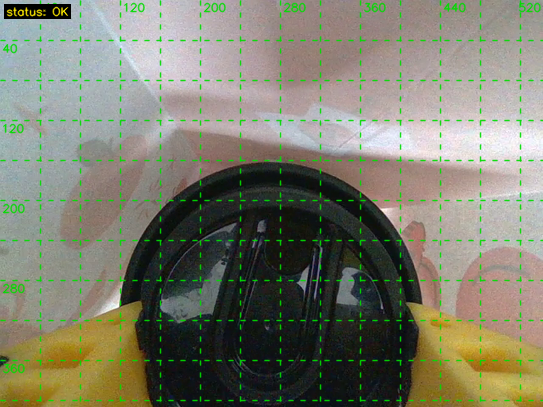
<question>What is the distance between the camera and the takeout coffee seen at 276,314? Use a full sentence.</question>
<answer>The depth of the takeout coffee seen at 276,314 is 8 centimetres.</answer>
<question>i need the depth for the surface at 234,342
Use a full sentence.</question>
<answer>The surface at 234,342 has a depth from the camera of 8 centimetres.</answer>
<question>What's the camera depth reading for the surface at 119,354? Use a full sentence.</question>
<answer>From the viewpoint of this photo, the surface at 119,354 is 7 centimetres away.</answer>
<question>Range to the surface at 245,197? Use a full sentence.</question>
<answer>The z-distance from the camera to the surface at 245,197 is 8 centimetres.</answer>
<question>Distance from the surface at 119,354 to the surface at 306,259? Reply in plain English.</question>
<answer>Straight-line distance, the surface at 306,259 to the surface at 119,354: 5 centimetres.</answer>
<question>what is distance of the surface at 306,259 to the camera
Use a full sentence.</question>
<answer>From the lens, the surface at 306,259 is about 8 centimetres away.</answer>
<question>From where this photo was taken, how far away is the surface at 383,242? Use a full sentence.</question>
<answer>From the viewpoint of this photo, the surface at 383,242 is 9 centimetres away.</answer>
